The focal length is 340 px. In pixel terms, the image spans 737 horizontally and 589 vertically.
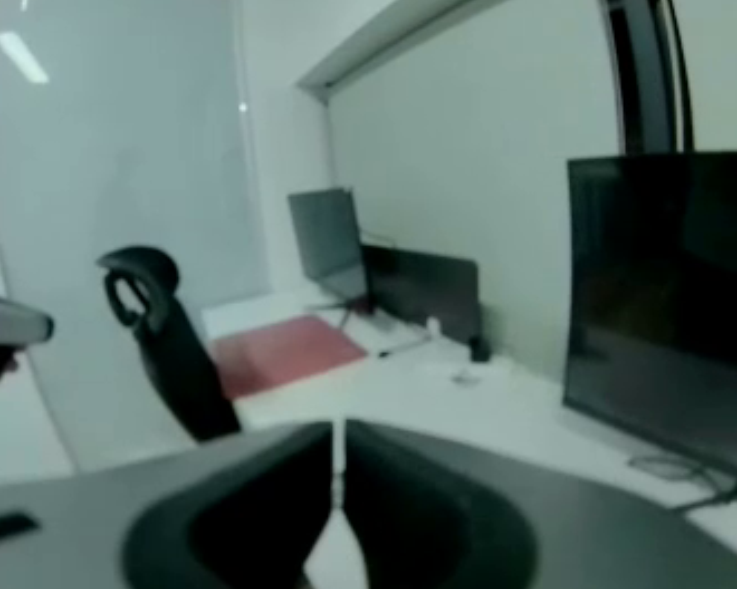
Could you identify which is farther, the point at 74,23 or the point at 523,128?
the point at 74,23

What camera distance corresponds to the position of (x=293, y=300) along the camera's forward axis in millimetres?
1485

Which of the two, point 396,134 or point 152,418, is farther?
point 152,418

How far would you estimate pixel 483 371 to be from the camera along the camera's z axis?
29.66 inches

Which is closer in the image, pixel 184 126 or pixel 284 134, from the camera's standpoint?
pixel 184 126

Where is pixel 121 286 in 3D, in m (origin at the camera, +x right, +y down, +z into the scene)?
(-1.092, -0.014, 1.277)

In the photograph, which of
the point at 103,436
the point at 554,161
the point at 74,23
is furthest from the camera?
the point at 103,436

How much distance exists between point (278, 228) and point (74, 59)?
124.2 centimetres

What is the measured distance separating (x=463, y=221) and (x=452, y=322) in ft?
1.095

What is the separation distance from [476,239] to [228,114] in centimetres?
122.6

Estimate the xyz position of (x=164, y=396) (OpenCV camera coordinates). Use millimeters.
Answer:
(-308, 162, 457)

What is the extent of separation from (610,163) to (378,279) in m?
0.889

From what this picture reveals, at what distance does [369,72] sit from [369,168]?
15.93 inches

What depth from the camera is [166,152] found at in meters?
1.248

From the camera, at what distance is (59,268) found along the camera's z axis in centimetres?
111.4

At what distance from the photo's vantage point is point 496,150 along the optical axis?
2.831 feet

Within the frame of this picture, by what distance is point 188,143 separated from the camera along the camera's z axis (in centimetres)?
128.8

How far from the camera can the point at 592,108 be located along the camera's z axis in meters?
0.622

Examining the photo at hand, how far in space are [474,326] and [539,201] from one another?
36.0 cm

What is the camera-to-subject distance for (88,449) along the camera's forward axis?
1.309m

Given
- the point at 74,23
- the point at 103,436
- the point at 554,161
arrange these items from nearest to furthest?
the point at 554,161 < the point at 74,23 < the point at 103,436

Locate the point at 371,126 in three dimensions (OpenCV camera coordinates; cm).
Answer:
(2.2, -69.4, 128.9)

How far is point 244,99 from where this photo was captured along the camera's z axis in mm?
1357
